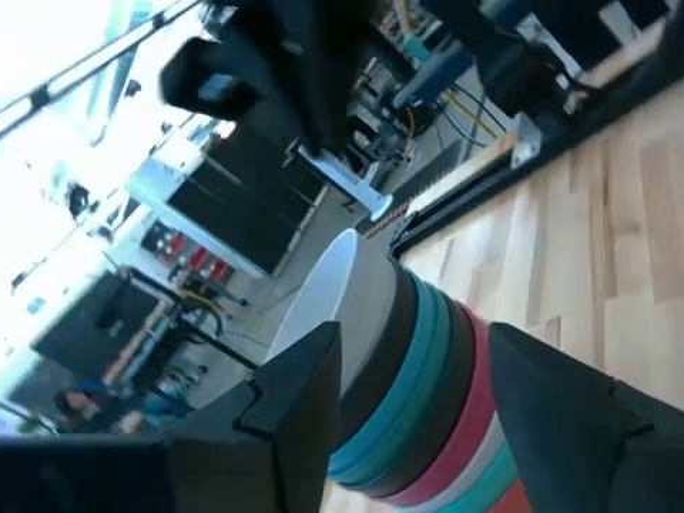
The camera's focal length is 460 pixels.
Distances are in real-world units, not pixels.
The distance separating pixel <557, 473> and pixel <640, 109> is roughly 0.591 metres.
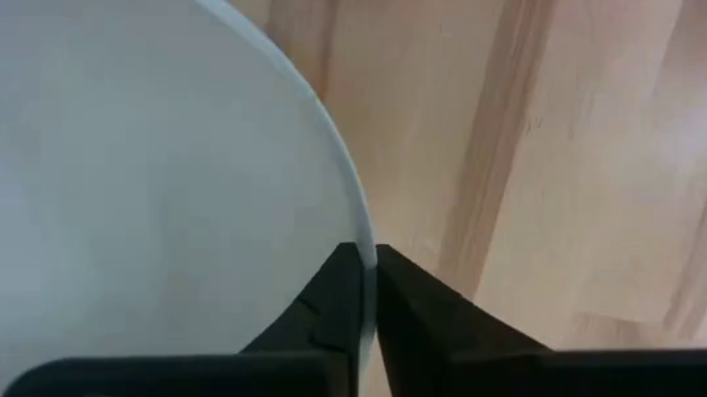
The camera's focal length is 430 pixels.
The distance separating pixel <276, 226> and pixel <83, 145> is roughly 0.061 metres.
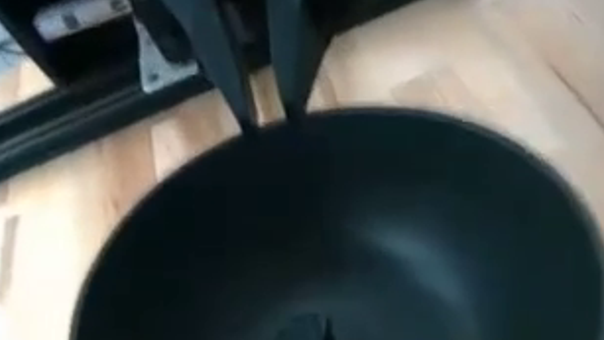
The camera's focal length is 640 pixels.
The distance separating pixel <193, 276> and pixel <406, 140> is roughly 0.087 metres.
